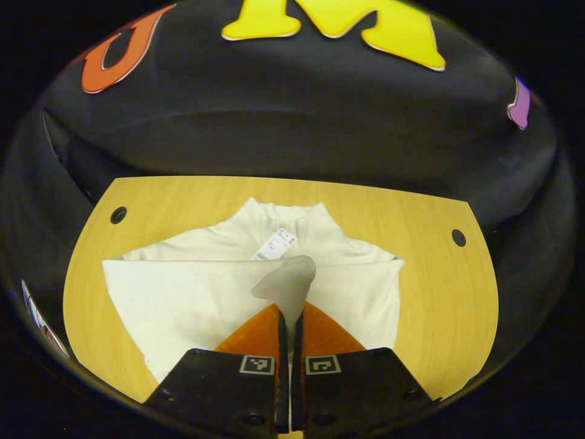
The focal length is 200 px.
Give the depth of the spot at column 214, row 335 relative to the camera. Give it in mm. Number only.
202

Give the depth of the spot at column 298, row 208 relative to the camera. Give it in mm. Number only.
364

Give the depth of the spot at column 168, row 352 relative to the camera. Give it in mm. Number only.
173

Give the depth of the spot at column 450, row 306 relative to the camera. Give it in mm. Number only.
249

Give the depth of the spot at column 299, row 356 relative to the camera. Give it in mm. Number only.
72

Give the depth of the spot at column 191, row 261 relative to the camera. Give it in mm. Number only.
259

